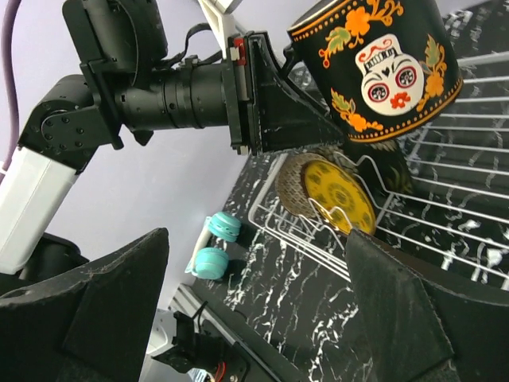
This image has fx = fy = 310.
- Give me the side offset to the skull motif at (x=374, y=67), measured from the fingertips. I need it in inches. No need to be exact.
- 3 inches right.
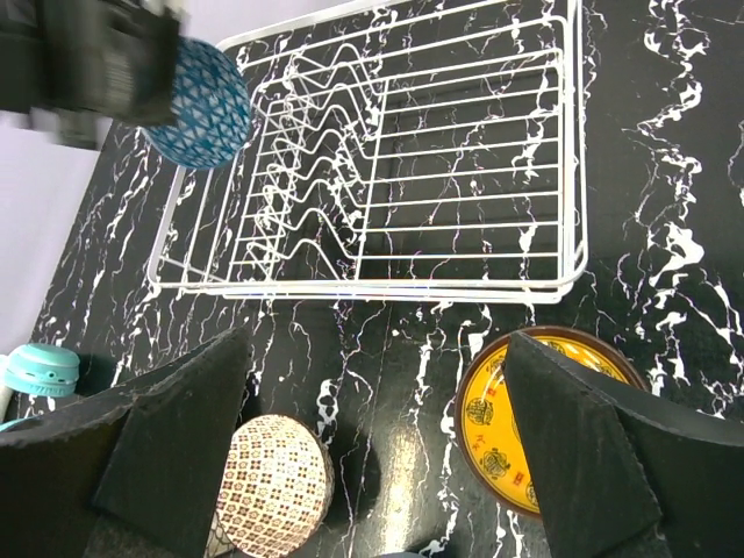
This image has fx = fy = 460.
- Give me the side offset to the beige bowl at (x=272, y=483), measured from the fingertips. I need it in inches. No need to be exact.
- 3 inches left.
